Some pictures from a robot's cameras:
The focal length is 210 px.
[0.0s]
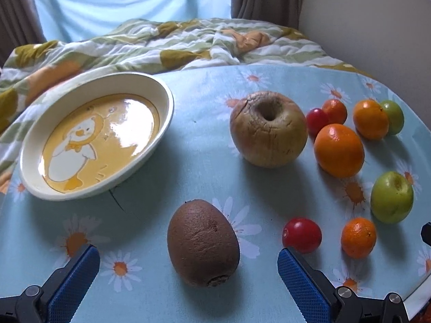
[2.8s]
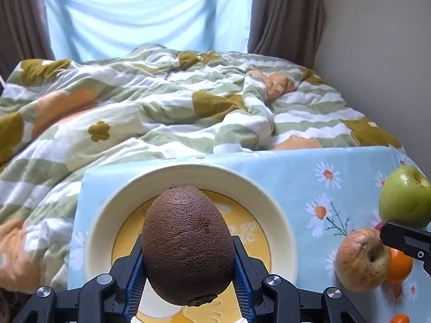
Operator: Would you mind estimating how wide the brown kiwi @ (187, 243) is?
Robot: Approximately 4.5cm
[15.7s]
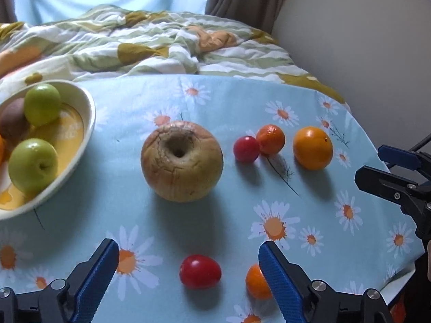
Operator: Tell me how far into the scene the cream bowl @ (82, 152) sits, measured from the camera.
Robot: Approximately 17.6cm
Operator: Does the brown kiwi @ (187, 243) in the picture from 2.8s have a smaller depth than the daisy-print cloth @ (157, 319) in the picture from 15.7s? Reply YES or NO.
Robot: YES
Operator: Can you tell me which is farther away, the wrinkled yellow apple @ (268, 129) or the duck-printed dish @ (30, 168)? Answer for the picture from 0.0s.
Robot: The duck-printed dish
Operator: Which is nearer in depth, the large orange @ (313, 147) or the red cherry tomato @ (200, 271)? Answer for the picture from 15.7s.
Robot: The red cherry tomato
